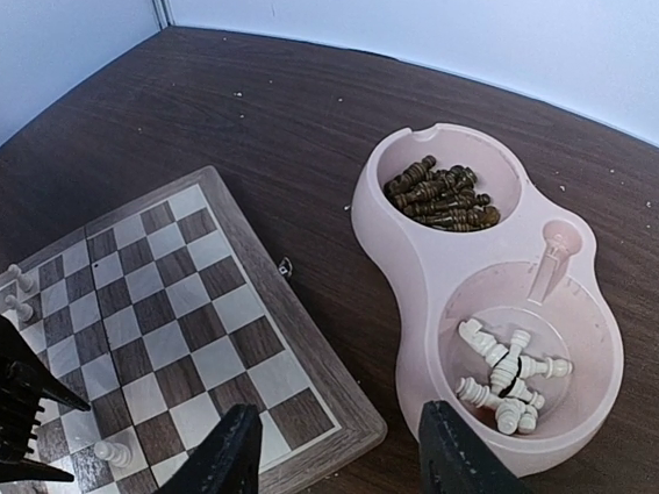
Q1. Report the distance the checkered wooden board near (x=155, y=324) lies ahead of the fingertips along the gripper's heading. Measure in centimeters.
A1. Approximately 14.3cm.

Q2. Report the distance the pink double bowl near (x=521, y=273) lies ahead of the fingertips along the gripper's heading. Measure in centimeters.
A2. Approximately 15.2cm.

Q3. By how much, and which way, is the pink double bowl off to the side of the gripper, in centimeters?
A3. Right by 12.8cm.

Q4. Identify whether the checkered wooden board is left or right of the gripper in the image.
A4. Left.

